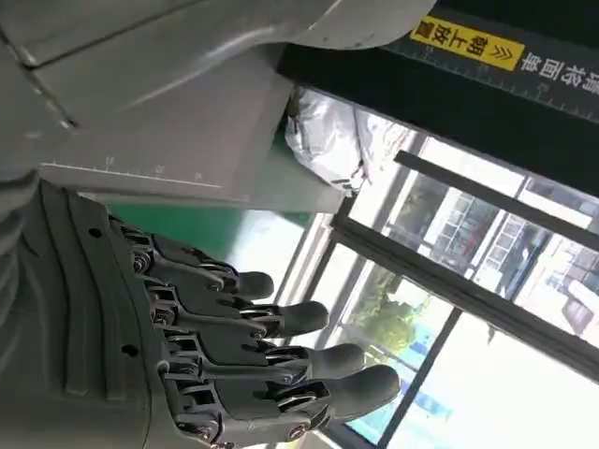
Checking: how far is the point at (493, 372) from my camera right now? Reply in plain English.
I'd say 249.0 cm.
Does the point at (301, 131) or the point at (516, 26) sit farther from the camera? Reply in plain English.
The farther one is the point at (301, 131).
Of the point at (387, 57) and the point at (581, 28), is the latter farther from the camera? True or false?
false
